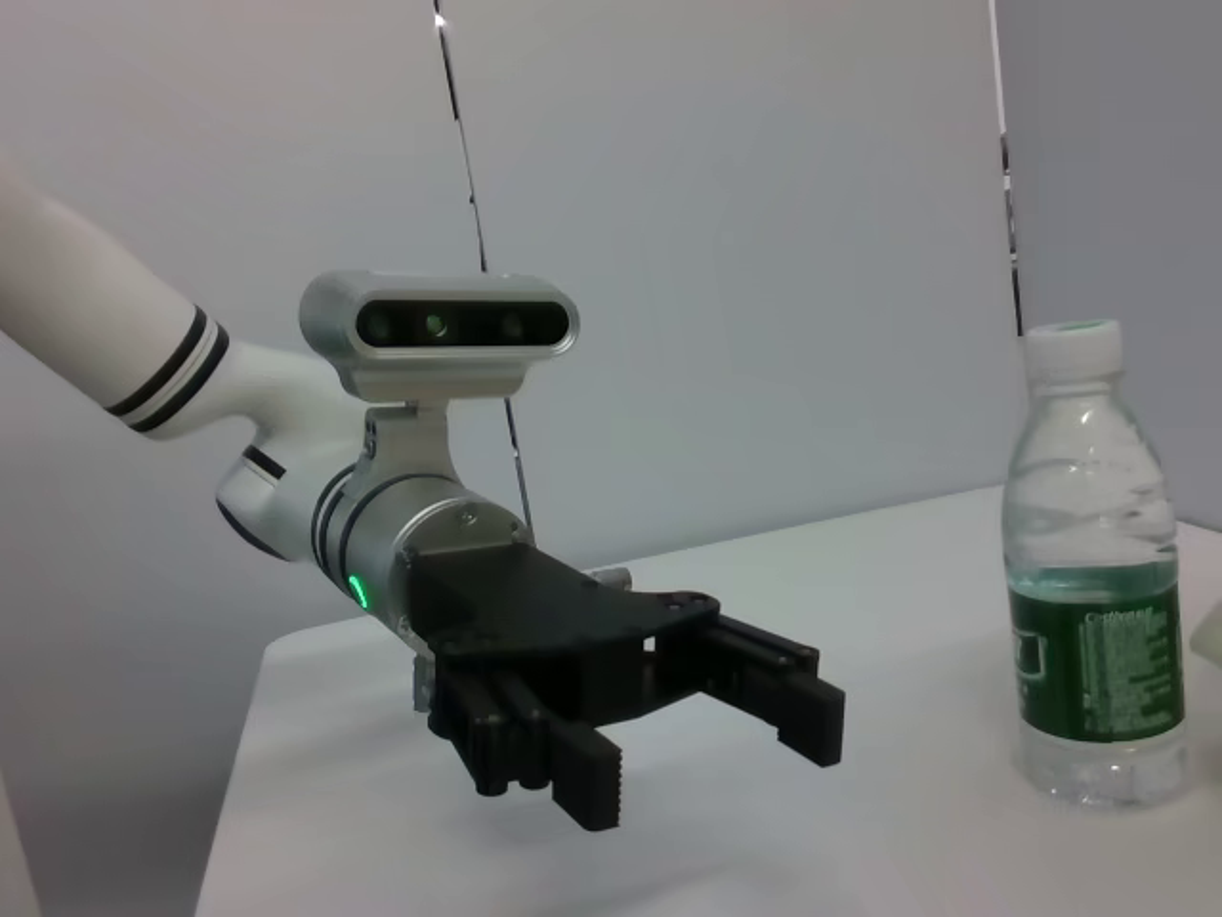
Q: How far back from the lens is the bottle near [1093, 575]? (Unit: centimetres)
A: 41.1
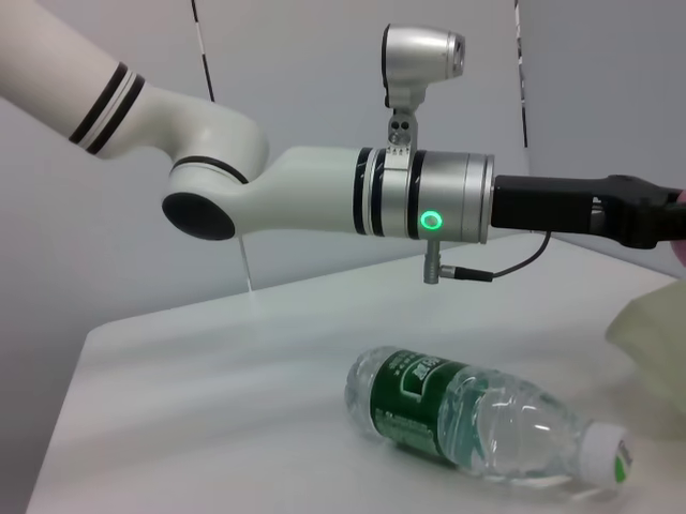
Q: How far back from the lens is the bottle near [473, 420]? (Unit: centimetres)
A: 36.6
